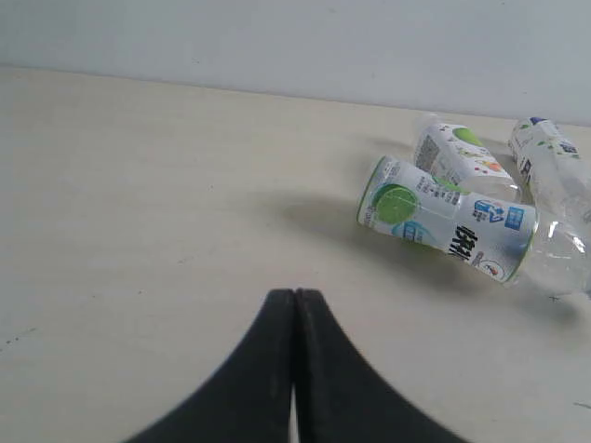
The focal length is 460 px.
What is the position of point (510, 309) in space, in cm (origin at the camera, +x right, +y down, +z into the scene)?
(17.8, 7.3, 38.8)

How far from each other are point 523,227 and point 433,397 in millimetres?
157

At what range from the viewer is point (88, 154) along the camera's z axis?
47.6cm

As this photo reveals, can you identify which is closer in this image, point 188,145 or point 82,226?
point 82,226

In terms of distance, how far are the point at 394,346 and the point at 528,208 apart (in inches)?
6.55

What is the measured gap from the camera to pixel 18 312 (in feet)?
1.031

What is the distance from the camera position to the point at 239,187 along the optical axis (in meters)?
0.468

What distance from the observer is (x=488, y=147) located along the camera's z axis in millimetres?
634

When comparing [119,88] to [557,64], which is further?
[557,64]

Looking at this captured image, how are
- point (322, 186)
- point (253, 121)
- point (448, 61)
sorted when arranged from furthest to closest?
point (448, 61), point (253, 121), point (322, 186)

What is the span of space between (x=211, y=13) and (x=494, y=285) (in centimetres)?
47.0

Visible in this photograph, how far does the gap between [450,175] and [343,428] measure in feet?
1.439

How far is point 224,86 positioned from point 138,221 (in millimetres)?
323

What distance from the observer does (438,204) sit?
389 mm

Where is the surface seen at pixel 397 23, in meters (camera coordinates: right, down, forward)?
(0.140, -0.271, 0.620)

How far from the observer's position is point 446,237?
39.2 centimetres

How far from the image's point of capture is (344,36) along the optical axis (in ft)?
2.052

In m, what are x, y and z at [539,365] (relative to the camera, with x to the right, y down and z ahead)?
(0.179, 0.105, 0.346)

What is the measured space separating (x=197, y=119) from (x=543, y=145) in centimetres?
41.1

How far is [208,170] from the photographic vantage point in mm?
484

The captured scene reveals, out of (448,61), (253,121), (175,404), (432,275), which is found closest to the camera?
(175,404)

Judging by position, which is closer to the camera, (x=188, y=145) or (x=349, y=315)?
(x=349, y=315)

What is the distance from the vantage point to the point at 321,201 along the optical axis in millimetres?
470
